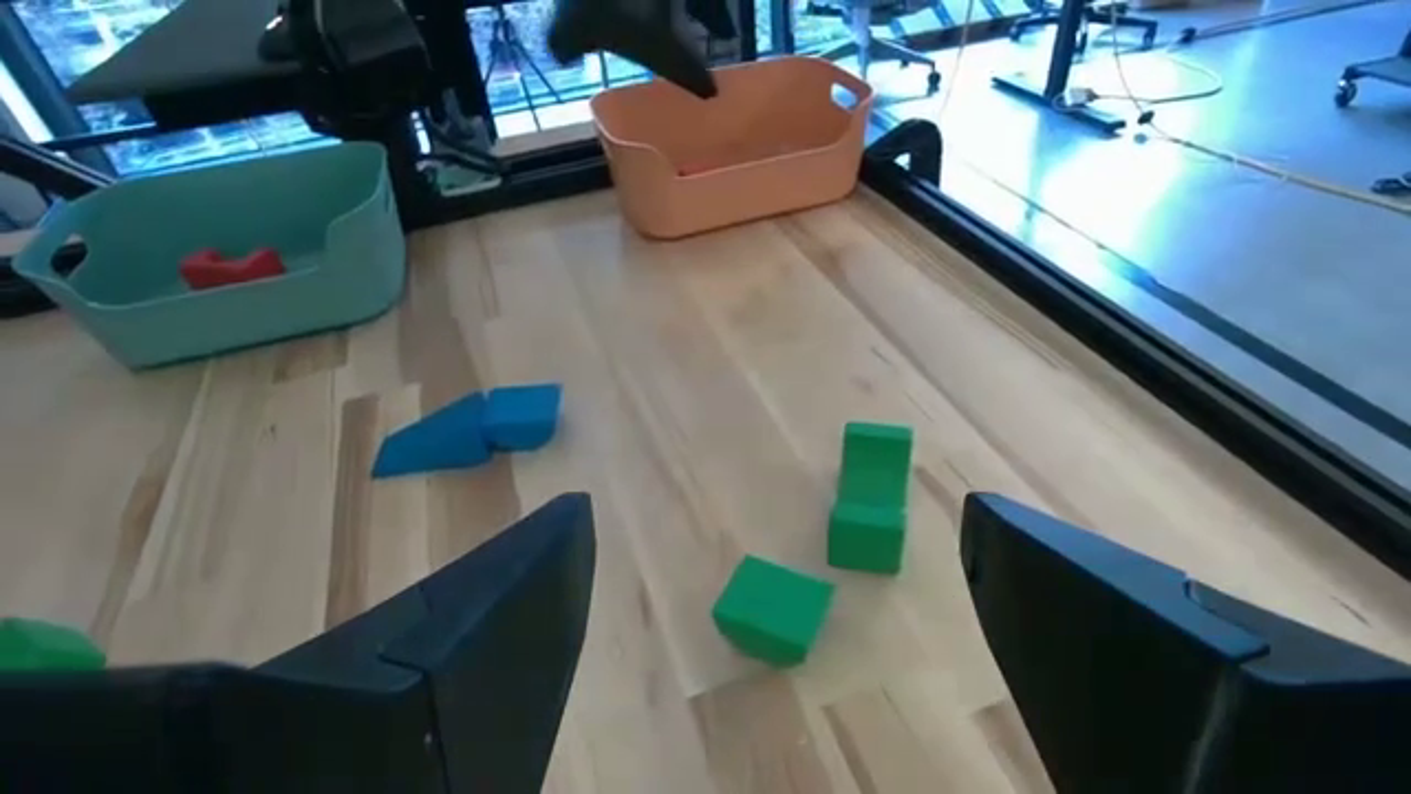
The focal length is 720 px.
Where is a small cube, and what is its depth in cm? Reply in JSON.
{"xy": [772, 607], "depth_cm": 26.4}
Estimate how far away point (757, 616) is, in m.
0.26
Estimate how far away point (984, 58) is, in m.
3.50
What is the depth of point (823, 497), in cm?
33.2
